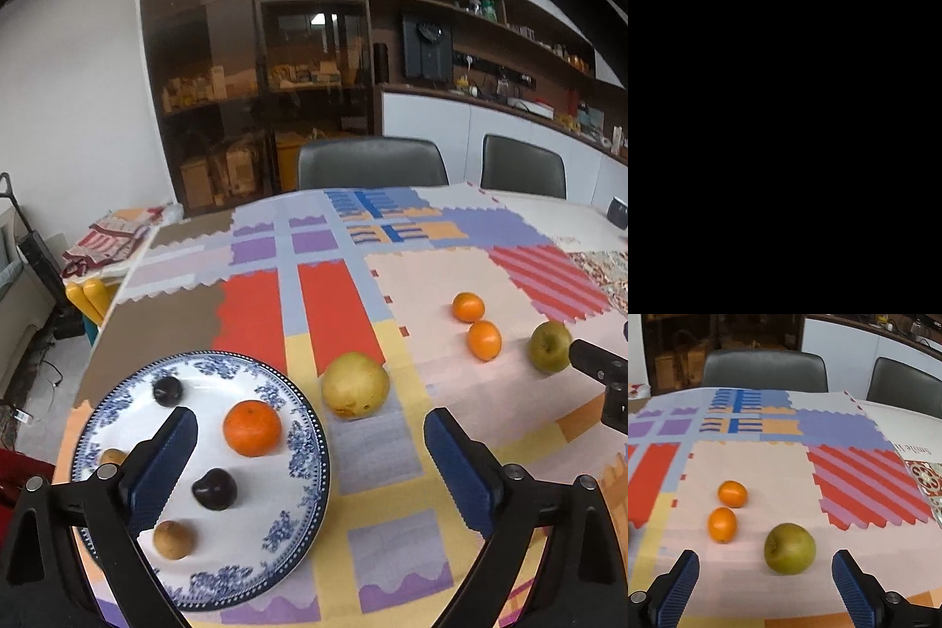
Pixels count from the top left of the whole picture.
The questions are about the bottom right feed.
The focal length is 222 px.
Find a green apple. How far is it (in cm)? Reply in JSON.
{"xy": [790, 548], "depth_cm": 18.1}
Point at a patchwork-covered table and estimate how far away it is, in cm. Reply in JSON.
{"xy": [726, 607], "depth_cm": 17.9}
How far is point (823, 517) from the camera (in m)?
0.259
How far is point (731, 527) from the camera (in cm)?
21.5
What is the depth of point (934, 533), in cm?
24.3
